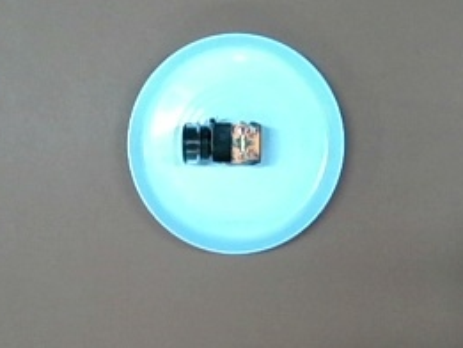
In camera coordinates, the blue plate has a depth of 60.5 cm.
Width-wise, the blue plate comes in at 18.7 cm.
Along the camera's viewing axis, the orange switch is 57.7 cm out.
